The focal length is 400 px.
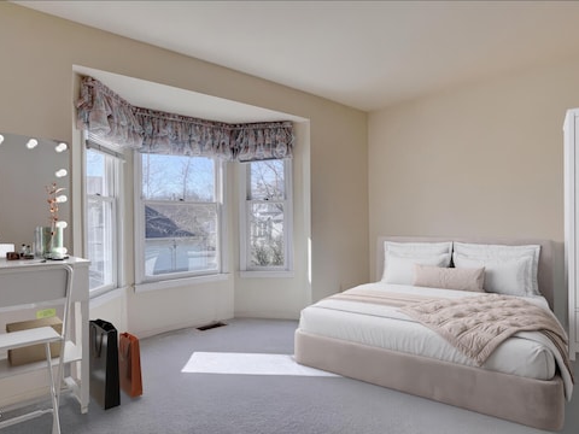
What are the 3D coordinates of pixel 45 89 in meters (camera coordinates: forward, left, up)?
(2.68, 1.64, 0.85)

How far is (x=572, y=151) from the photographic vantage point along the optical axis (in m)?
3.24

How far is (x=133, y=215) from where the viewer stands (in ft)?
12.9

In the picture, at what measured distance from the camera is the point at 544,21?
2917mm

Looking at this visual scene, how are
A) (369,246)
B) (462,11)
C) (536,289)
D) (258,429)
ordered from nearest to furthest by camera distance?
1. (258,429)
2. (462,11)
3. (536,289)
4. (369,246)

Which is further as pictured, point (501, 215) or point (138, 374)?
point (501, 215)

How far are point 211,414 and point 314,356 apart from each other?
948mm

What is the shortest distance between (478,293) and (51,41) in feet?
12.5

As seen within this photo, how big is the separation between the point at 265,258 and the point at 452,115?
8.61ft

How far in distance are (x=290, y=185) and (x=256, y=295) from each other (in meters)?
1.34

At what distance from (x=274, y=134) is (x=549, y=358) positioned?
321cm

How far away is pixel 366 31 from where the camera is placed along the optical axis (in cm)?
299

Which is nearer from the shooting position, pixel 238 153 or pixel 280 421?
pixel 280 421

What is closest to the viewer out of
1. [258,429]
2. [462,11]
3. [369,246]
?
[258,429]

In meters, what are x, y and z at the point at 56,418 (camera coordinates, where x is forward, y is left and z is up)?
(2.02, 1.18, -1.02)

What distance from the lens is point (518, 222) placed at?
4.01 metres

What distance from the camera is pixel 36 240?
2.47 metres

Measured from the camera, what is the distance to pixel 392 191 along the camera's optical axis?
491cm

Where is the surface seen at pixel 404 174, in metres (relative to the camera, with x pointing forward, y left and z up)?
(4.81, -1.37, 0.51)

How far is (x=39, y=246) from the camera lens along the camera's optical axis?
244 cm

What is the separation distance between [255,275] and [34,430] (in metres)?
2.67

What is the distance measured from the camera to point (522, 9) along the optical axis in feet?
8.96

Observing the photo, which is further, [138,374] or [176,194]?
[176,194]
